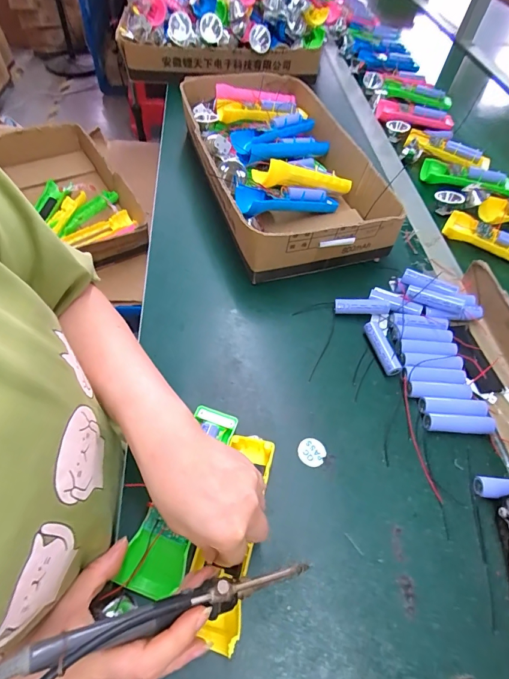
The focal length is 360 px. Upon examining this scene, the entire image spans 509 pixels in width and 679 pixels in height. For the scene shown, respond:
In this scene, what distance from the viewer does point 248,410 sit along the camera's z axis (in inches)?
14.82

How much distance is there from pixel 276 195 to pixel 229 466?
38.7 centimetres

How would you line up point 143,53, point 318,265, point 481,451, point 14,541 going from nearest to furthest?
point 14,541 < point 481,451 < point 318,265 < point 143,53

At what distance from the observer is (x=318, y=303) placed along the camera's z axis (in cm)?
46.6

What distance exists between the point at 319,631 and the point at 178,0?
1101 mm

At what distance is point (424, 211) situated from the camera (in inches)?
24.26

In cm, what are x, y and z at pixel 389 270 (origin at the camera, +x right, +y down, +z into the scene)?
(18.0, -9.1, 49.0)

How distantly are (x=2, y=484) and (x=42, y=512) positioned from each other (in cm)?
3.1

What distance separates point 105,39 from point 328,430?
2808mm

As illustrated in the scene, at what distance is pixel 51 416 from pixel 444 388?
0.373 metres

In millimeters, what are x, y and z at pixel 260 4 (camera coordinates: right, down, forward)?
(12, -697, 769)

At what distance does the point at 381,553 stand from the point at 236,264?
36.8 cm

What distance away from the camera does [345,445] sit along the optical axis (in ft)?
1.192

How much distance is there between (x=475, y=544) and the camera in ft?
1.045

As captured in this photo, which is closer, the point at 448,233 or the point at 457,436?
the point at 457,436

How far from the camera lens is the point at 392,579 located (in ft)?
0.984

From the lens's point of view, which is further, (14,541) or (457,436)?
(457,436)

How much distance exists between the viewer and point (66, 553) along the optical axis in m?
0.215

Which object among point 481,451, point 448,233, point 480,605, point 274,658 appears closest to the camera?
point 274,658

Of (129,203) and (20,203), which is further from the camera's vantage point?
(129,203)

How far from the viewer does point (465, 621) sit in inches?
11.33

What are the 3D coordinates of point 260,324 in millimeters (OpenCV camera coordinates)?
(7, -18, 446)

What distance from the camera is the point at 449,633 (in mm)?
282
